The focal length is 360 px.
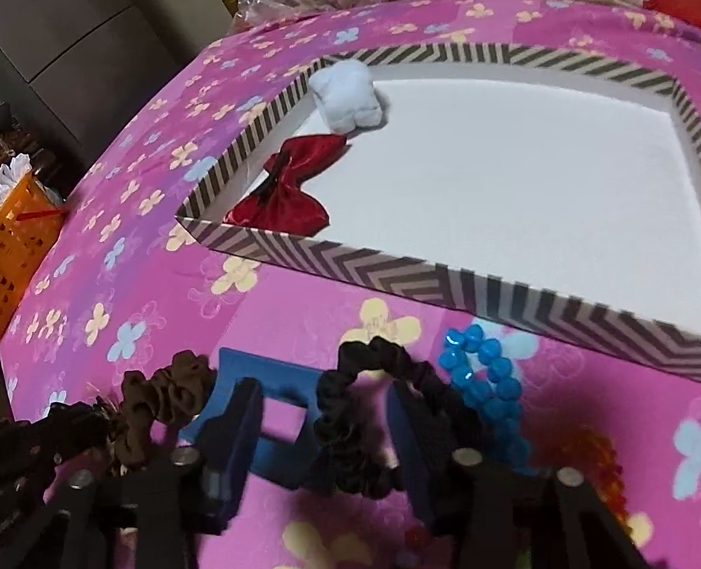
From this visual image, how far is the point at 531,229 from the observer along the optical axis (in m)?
0.166

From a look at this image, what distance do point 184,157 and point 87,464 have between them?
34.2cm

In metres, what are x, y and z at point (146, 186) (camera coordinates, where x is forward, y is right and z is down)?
(0.372, -0.247, -0.124)

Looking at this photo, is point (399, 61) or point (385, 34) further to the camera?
point (385, 34)

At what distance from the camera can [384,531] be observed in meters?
0.114

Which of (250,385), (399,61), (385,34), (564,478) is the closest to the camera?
(564,478)

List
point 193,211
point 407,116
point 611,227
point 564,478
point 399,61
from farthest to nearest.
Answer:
point 399,61 > point 407,116 > point 193,211 > point 611,227 > point 564,478

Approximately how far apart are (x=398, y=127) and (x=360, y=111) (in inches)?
1.21

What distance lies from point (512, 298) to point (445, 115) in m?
0.175

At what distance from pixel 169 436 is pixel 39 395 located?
0.696 feet

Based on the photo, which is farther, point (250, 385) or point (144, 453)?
point (144, 453)

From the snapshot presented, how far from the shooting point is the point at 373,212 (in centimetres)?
20.8

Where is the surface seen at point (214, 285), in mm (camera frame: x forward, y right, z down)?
(223, -90, 0)

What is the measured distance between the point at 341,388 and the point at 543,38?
0.399 metres

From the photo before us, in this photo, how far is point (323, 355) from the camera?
168mm

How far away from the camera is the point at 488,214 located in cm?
18.0

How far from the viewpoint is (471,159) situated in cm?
20.6

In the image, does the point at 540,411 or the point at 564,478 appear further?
the point at 540,411

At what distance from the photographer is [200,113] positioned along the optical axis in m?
0.454

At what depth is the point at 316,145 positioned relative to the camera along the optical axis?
9.60 inches

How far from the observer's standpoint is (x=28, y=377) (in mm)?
260

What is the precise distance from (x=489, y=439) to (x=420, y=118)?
22.4 centimetres

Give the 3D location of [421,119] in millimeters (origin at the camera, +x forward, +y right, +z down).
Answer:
(245, 55, -124)
